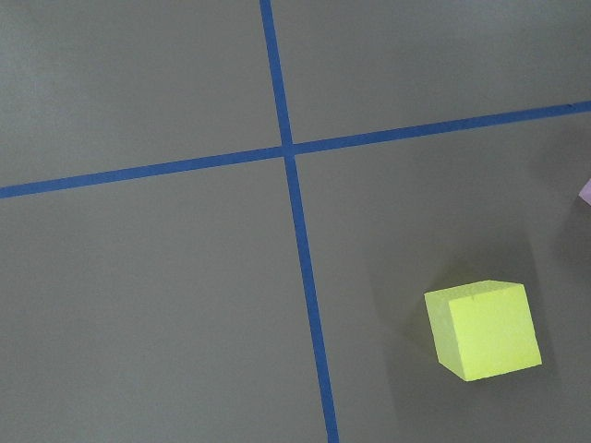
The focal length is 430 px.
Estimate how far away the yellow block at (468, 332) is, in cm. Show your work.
Actual span: about 8.1 cm
Opposite edges: (433, 340), (531, 318)
Span in pixels = sqrt((531 - 433)^2 + (340 - 318)^2) = 100 px
Distance = focal length * actual span / span in pixels = 430 * 8.1 / 100 = 34.8 cm
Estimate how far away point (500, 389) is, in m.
0.384
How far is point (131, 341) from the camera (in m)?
0.383
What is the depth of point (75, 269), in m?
0.387
